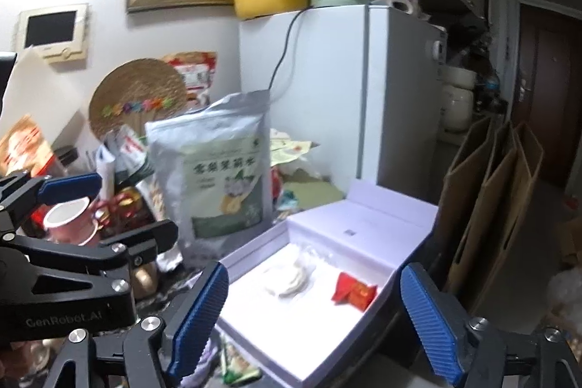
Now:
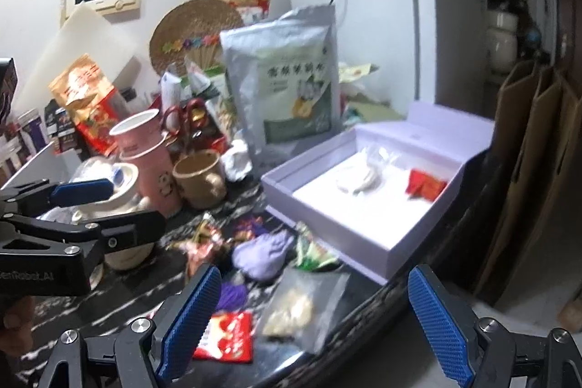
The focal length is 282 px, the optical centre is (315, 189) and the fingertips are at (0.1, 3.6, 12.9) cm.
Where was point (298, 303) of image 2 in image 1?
out of view
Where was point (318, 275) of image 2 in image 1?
out of view
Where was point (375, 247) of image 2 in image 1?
[290, 375]
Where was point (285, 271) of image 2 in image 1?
[210, 379]
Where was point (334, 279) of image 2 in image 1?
out of view
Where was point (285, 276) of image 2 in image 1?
[211, 383]
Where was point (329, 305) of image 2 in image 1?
out of view
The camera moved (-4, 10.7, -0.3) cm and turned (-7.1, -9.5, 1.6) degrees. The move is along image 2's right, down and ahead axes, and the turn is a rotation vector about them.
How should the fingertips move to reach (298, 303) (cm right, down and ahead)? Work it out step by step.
In image 1: out of view, so can't triangulate
Depth ~ 26.6 cm
Right of the camera ~ -1.7 cm
Down from the camera ~ 11.5 cm
From the fingertips = (right, down, depth) - fingertips = (-1.7, 11.5, 26.6) - (0.1, 3.6, 12.9) = (-1.8, 7.9, 13.7) cm
Between the fingers? no
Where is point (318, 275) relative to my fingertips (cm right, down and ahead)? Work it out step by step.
In image 1: out of view, so can't triangulate
Depth ~ 28.8 cm
Right of the camera ~ 0.3 cm
Down from the camera ~ 9.1 cm
From the fingertips = (right, down, depth) - fingertips = (0.3, 9.1, 28.8) - (0.1, 3.6, 12.9) = (0.2, 5.5, 15.9) cm
Between the fingers? no
